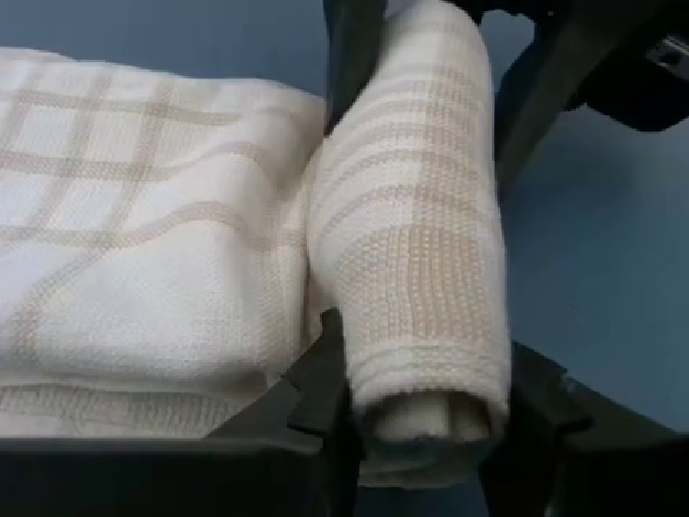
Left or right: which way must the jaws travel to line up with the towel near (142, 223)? left
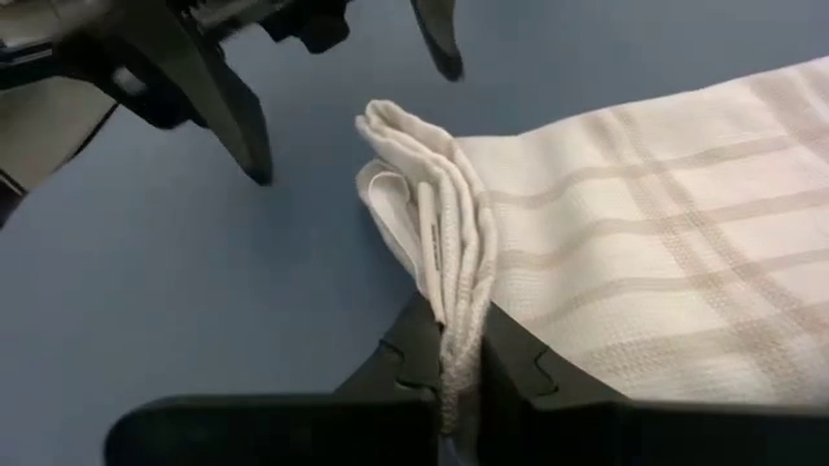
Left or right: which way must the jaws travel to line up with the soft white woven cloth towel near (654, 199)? right
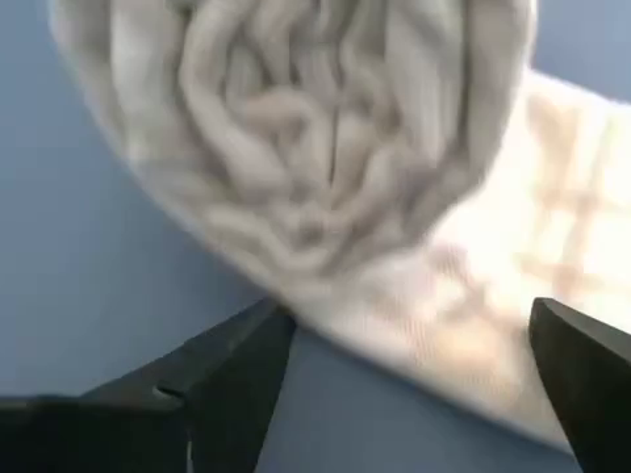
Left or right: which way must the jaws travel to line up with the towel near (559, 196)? right
